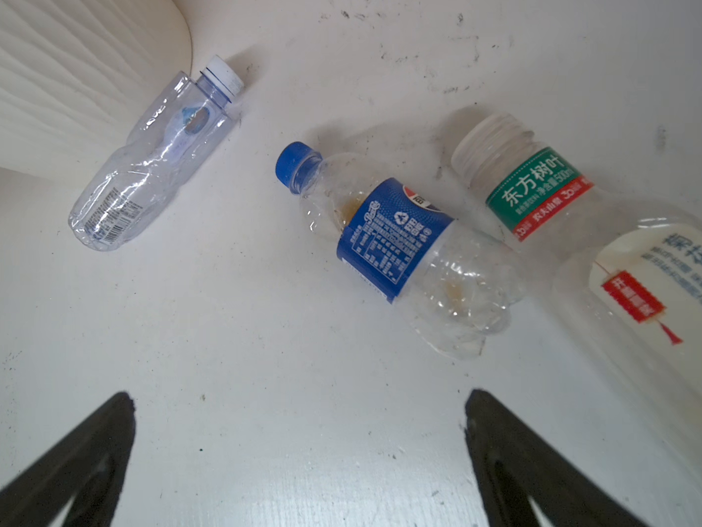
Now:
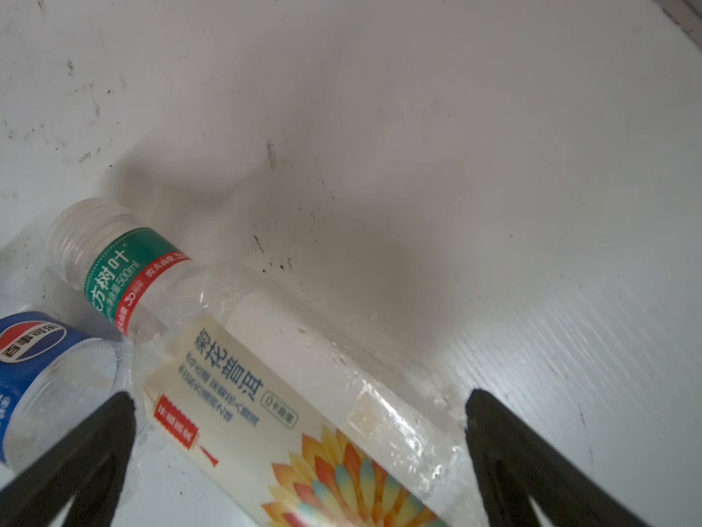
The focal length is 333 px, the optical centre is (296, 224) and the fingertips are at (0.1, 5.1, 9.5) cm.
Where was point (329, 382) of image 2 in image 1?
out of view
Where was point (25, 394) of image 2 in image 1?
[443, 232]
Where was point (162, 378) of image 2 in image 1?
[619, 259]
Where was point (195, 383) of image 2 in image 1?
[671, 271]
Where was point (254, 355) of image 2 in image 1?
out of view
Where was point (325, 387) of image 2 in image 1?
out of view
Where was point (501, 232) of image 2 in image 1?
out of view
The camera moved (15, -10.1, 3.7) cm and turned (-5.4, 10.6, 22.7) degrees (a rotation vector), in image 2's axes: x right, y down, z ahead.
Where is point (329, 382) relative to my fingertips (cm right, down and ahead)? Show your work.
Match in image 1: out of view, so can't triangulate
Depth by eye ≈ 11.3 cm
Right of the camera ≈ 1.1 cm
Down from the camera ≈ 5.0 cm
From the fingertips = (right, down, depth) - fingertips = (1.1, 5.0, 11.3) - (0.1, 5.1, 9.5) = (1.0, -0.1, 1.8) cm
Between the fingers? no
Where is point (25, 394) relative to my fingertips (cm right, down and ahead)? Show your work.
Match in image 1: (443, 232)
Lens distortion: small
Without the rotation = (443, 232) rotated by (5.4, -10.6, -22.7) degrees = (363, 159)
Parallax in x = 363 - 25 = 338 px
Pixels from centre = 363 - 296 = 67 px
Depth = (focal length · move right - pixels from centre · move ahead) / parallax = (333 · 15 - 67 · 3.7) / 338 = (4995 - 247.9) / 338 = 4747.1 / 338 = 14.0 cm
Right of the camera ≈ -11.4 cm
Down from the camera ≈ 6.7 cm
From the fingertips = (right, down, depth) - fingertips = (-11.4, 6.7, 14.0) - (0.1, 5.1, 9.5) = (-11.5, 1.6, 4.5) cm
Between the fingers? no
